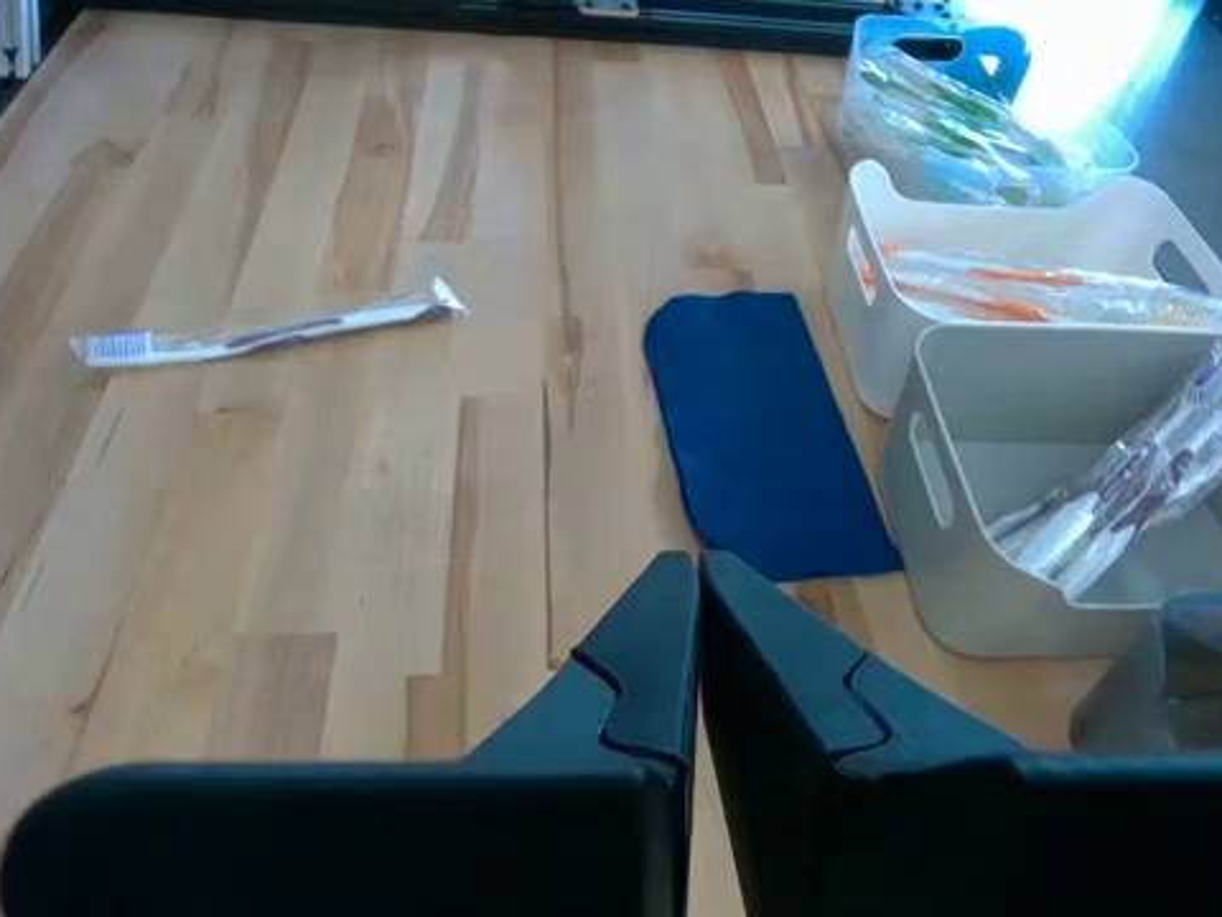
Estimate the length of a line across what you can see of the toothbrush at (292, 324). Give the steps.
Real size ≈ 19.3 cm
Opposite edges: (82, 358), (456, 298)
Apparent size = √((456 - 82)² + (358 - 298)²) = 379 px
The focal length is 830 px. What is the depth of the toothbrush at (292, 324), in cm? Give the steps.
Distance from the camera = focal length · real size / apparent size = 830 · 19.3 / 379 = 42.3 cm
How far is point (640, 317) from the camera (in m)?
0.488
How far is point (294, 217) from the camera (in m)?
0.513
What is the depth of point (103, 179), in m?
0.516
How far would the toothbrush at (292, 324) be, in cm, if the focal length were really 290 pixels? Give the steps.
Distance from the camera = focal length · real size / apparent size = 290 · 19.3 / 379 = 14.8 cm
